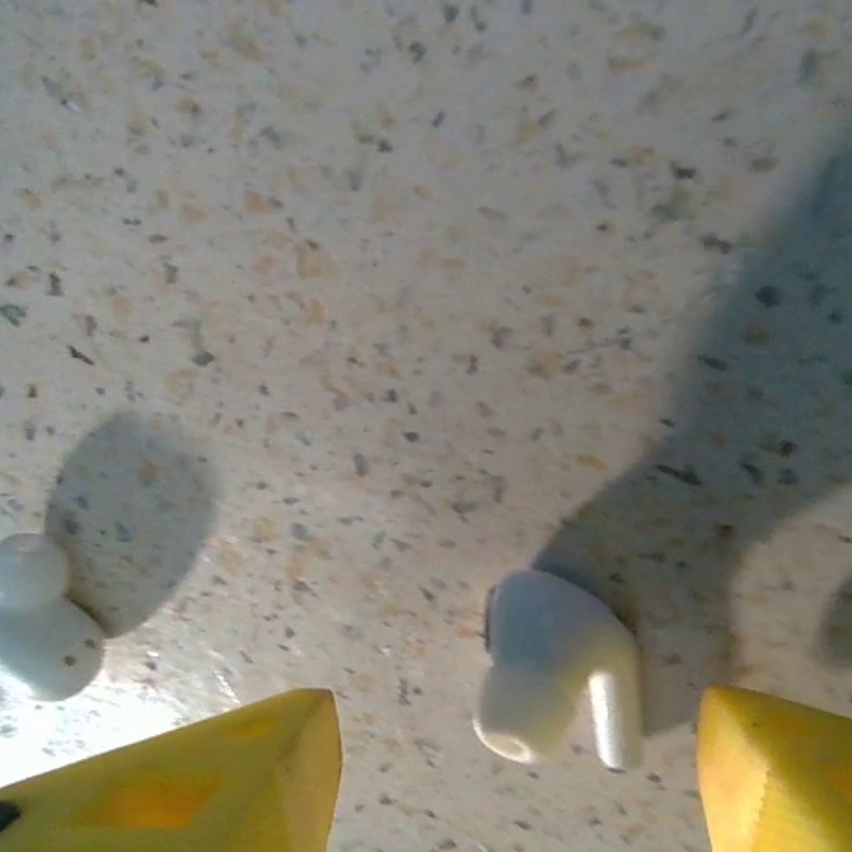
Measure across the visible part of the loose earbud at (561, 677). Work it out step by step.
Real size: about 2.1 cm
Edges: (557, 750), (568, 581)
Apparent size = sqrt((568 - 557)^2 + (750 - 581)^2) = 169 px
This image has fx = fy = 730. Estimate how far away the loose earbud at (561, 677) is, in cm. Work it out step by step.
Depth = focal length * real size / apparent size = 730 * 2.1 / 169 = 9.1 cm
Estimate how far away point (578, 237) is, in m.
0.08
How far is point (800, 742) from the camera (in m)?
0.07
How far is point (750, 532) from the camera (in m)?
0.09
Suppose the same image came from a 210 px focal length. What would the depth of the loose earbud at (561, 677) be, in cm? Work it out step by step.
Depth = focal length * real size / apparent size = 210 * 2.1 / 169 = 2.6 cm
